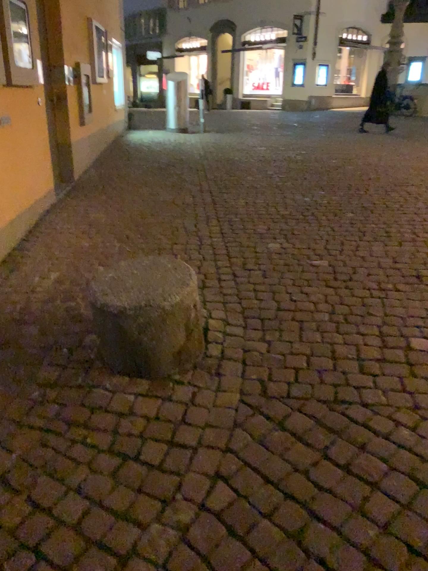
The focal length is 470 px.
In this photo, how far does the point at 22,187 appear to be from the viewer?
11.6 feet

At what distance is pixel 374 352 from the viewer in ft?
7.35

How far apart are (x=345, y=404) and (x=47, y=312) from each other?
163cm

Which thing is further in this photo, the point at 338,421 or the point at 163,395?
the point at 163,395

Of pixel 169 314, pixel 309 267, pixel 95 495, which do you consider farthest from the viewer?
pixel 309 267

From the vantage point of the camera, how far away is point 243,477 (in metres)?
1.60

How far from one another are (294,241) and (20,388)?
236 centimetres

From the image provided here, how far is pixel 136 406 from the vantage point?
1920 millimetres

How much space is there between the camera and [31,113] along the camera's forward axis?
12.0 ft

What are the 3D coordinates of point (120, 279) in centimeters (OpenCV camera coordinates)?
(-42, 0, 212)

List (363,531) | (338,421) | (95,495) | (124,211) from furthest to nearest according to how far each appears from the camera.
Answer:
1. (124,211)
2. (338,421)
3. (95,495)
4. (363,531)

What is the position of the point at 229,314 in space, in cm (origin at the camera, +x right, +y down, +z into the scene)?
(9, 20, 261)

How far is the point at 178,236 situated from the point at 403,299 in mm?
1806

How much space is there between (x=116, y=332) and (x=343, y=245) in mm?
2167

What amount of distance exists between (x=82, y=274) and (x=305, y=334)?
58.6 inches

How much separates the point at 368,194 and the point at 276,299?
274 centimetres

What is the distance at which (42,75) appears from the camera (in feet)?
12.9

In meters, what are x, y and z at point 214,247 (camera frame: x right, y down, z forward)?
(0.01, -0.24, 3.57)

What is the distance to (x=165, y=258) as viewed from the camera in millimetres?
2324

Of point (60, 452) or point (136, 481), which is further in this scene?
point (60, 452)

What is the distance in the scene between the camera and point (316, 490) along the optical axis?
1518 mm

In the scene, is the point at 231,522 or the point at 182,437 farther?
the point at 182,437

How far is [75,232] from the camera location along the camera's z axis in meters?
3.79
